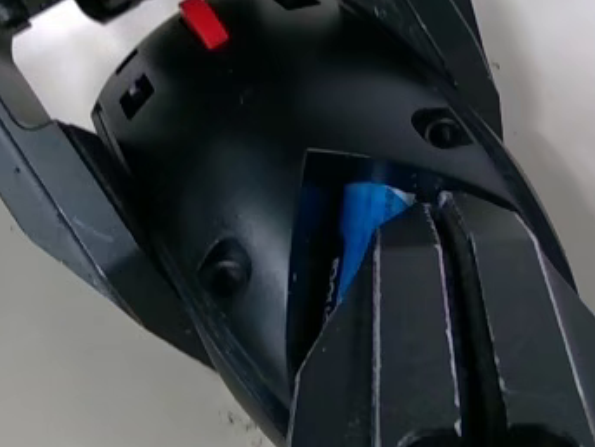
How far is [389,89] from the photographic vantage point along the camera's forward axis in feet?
0.36

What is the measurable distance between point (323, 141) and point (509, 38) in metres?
0.07

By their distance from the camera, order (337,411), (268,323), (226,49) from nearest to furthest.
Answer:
1. (337,411)
2. (268,323)
3. (226,49)

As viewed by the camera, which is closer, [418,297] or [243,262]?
[418,297]

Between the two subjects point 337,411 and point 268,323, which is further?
point 268,323

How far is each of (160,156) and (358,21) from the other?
0.04 m

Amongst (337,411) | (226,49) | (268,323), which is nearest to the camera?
(337,411)

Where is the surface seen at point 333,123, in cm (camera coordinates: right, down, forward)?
(0.6, -1.6, 10.7)

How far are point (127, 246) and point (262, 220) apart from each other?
2.2 cm

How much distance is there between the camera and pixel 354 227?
102 millimetres

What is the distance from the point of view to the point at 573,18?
14.4 centimetres

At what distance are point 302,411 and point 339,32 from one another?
0.08 meters

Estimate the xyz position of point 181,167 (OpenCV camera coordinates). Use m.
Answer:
(-0.019, -0.010, 0.115)

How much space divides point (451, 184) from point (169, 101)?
0.174 ft

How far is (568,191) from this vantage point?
0.421ft

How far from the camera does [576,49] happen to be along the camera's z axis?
141 millimetres

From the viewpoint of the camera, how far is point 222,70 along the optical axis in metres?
0.12

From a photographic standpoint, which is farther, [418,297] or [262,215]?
[262,215]

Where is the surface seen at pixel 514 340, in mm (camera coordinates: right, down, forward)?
(21, 11, 64)

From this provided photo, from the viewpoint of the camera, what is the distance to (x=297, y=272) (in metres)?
0.10

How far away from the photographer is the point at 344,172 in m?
0.10

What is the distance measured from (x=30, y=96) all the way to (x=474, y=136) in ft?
0.24

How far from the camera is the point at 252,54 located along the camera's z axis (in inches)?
4.72
